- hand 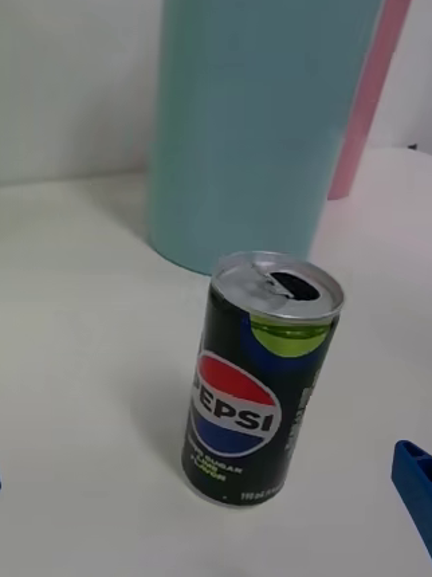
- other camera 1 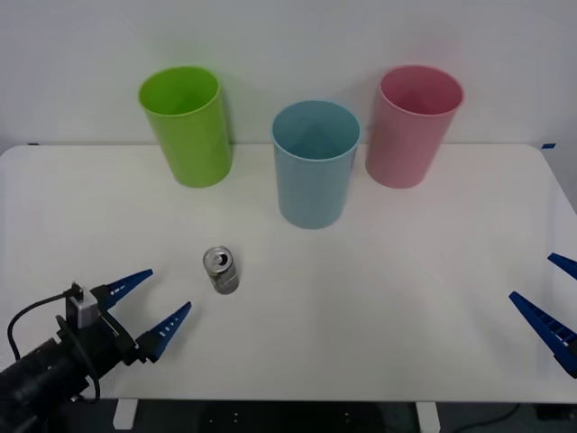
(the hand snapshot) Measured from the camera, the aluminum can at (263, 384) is 7.8 in away.
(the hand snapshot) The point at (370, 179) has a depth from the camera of 29.4 in.
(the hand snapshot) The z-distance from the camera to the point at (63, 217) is 19.0 in.
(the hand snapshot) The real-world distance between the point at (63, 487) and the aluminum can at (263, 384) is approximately 4.1 in.
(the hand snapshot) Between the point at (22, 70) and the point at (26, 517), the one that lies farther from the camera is the point at (22, 70).
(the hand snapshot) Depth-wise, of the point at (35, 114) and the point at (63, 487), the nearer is the point at (63, 487).
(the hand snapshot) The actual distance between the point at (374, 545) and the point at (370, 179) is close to 23.8 in.
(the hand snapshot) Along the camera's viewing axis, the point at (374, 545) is 8.8 in out.
